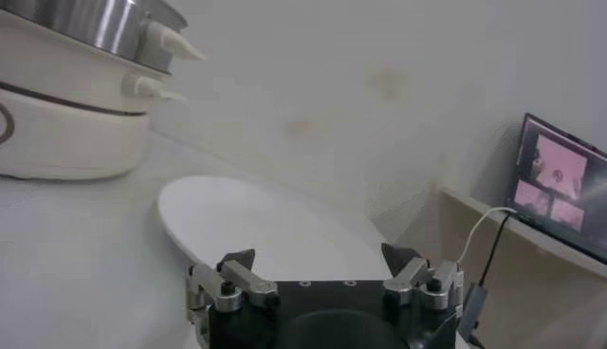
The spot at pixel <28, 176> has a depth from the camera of 0.313 metres.
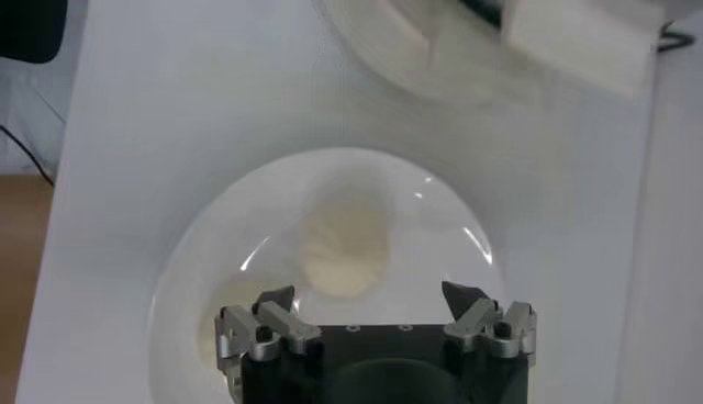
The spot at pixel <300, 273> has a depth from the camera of 0.318 metres.
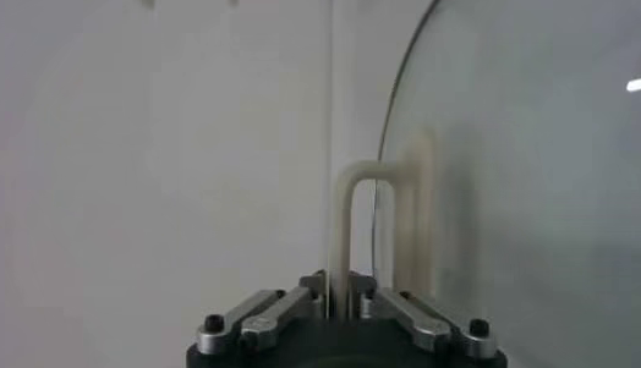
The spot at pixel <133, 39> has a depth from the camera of 0.549 metres.
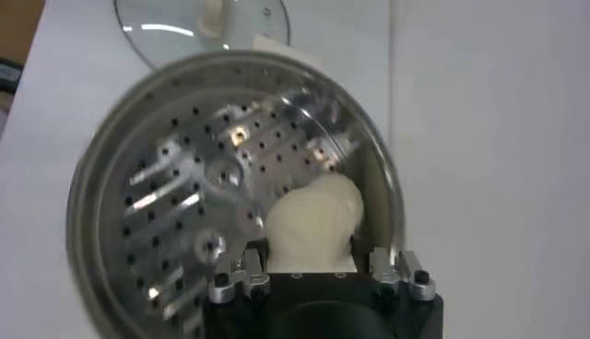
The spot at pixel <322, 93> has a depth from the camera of 0.324 metres.
